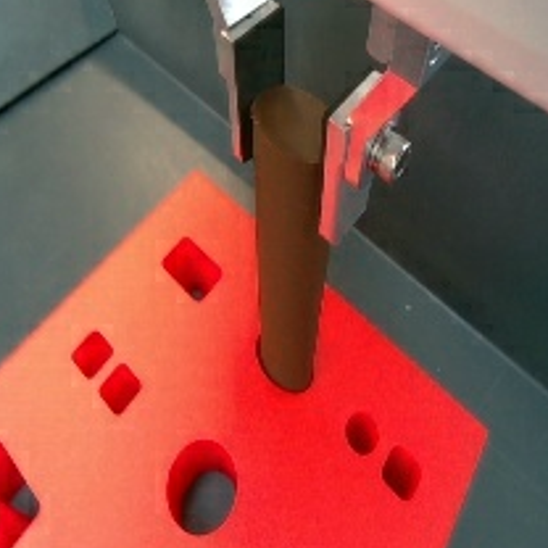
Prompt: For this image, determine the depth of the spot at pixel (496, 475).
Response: about 11 in

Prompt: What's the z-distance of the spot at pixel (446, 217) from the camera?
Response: about 12 in

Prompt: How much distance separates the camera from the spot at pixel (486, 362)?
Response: about 12 in

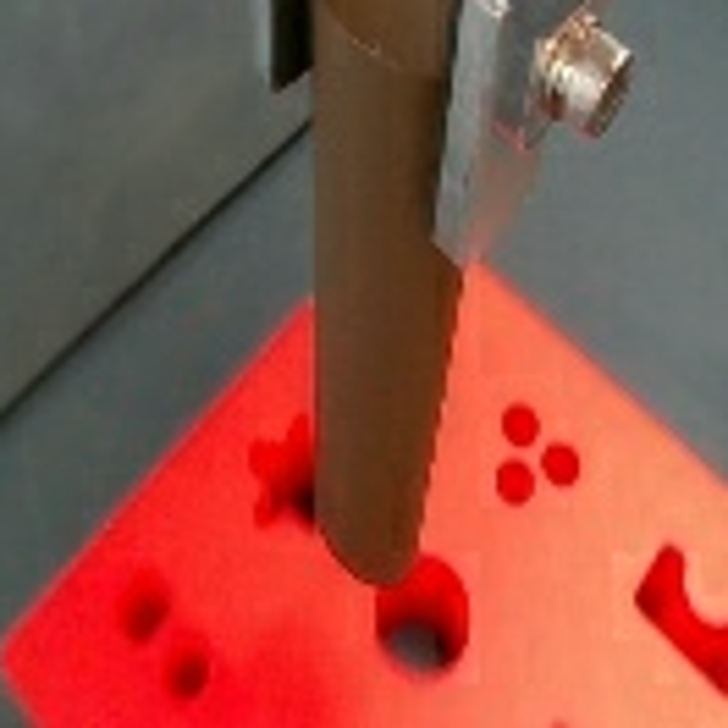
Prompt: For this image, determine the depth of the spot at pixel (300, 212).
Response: about 19 in

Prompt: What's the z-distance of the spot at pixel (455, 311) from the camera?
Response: about 7 in

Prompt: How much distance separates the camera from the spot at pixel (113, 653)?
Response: about 13 in

